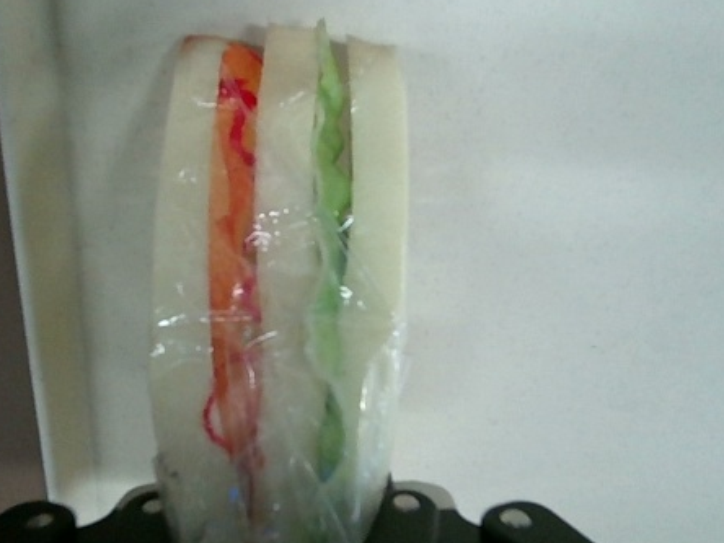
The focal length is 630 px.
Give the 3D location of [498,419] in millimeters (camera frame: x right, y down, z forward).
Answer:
(44, 48, 206)

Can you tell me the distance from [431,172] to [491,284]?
0.040 meters

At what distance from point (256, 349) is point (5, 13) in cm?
9.4

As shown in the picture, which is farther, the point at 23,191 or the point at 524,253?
the point at 524,253

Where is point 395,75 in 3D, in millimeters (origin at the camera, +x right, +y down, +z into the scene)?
(7, -43, 136)

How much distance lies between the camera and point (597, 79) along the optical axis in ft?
0.521

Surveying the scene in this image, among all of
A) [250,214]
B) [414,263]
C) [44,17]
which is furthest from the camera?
[414,263]

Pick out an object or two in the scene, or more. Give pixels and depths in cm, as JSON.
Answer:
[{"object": "plastic-wrapped sandwich", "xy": [276, 323], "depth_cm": 10.4}, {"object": "tray", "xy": [604, 176], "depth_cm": 17.2}]

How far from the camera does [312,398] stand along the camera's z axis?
10.1 cm

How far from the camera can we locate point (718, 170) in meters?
0.176

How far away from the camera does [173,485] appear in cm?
10.1

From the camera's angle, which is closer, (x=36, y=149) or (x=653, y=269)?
(x=36, y=149)

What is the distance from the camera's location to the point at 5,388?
0.179 metres

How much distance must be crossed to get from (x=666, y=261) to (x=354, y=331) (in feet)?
0.397

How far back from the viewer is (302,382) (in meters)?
0.102

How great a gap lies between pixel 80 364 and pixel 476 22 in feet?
0.449

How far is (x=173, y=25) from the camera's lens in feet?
0.451

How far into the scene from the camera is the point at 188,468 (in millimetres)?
101
